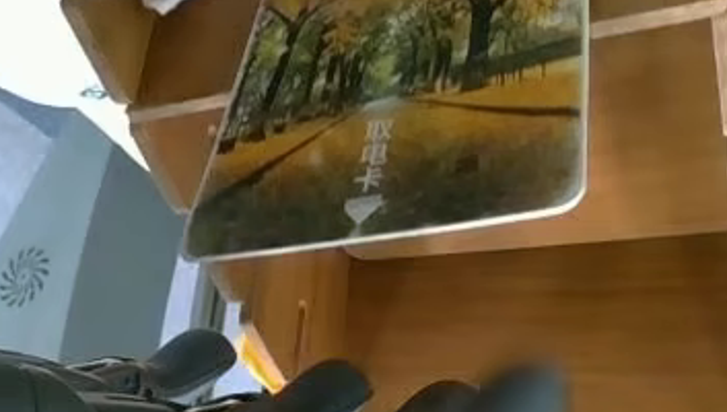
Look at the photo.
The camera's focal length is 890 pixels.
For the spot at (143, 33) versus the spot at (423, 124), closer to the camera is the spot at (423, 124).
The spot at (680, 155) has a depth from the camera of 0.20 m.
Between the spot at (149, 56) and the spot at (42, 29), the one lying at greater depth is the spot at (42, 29).
